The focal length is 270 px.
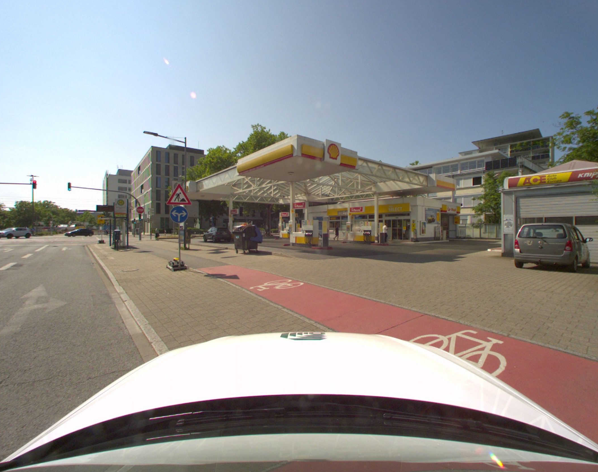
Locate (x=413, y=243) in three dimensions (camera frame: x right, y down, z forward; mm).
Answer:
(9954, 631, 23815)

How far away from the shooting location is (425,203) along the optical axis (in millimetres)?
26548

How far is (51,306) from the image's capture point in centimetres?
551

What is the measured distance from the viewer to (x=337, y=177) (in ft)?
93.4

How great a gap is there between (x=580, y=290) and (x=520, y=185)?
13036 millimetres

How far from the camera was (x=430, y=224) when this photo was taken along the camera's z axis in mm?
27516

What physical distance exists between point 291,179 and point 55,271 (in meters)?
14.3

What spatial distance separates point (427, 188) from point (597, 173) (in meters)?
19.3

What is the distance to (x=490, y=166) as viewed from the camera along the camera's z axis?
119 ft

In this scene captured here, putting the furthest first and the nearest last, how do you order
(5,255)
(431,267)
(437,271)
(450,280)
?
(5,255), (431,267), (437,271), (450,280)

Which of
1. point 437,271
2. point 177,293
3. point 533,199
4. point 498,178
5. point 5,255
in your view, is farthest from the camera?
point 498,178

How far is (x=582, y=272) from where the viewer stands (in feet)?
28.4

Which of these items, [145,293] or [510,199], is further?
[510,199]

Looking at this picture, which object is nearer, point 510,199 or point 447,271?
point 447,271

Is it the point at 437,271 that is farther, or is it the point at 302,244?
the point at 302,244

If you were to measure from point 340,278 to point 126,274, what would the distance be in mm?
7036

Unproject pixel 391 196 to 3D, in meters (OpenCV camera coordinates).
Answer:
(10.55, -4.48, 31.10)

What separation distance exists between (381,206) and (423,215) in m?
4.08

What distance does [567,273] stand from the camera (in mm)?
8440

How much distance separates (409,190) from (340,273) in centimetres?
2106

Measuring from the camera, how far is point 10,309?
527 centimetres

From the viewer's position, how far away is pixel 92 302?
5883 mm

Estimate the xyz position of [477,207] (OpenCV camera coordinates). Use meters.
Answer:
(22.26, -3.52, 34.05)
